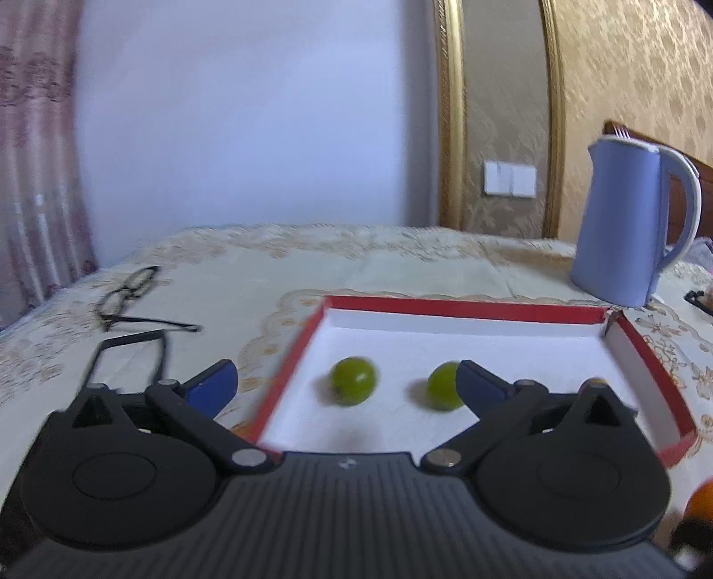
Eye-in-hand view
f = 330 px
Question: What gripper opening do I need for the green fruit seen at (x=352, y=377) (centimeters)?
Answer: Close to 3.2 centimeters.

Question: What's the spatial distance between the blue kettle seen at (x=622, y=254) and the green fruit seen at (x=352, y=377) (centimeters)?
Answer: Just about 39.7 centimeters.

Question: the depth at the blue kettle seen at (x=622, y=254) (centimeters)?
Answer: The blue kettle seen at (x=622, y=254) sits about 33.2 centimeters away.

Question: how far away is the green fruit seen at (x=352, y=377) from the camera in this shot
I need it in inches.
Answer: The depth is 8.8 inches.

